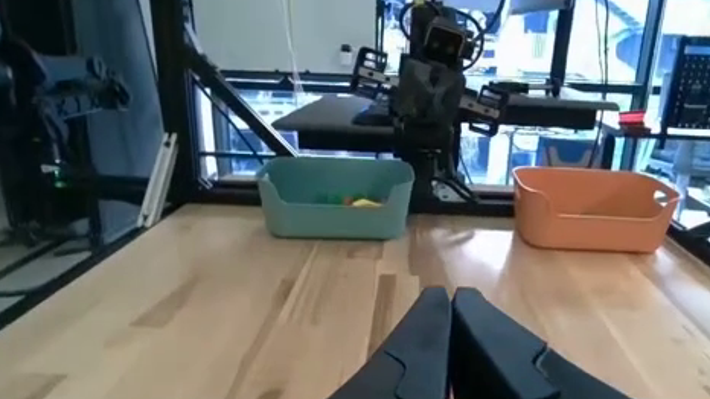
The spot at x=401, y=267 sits 57.0 cm from the camera.
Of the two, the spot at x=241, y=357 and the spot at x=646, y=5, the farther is the spot at x=646, y=5.
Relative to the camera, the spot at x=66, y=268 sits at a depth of 56.0 cm.
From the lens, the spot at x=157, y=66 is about 73.3 cm away.
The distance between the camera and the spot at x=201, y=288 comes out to 52.1 cm.
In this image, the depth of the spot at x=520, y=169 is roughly 70.7 cm.
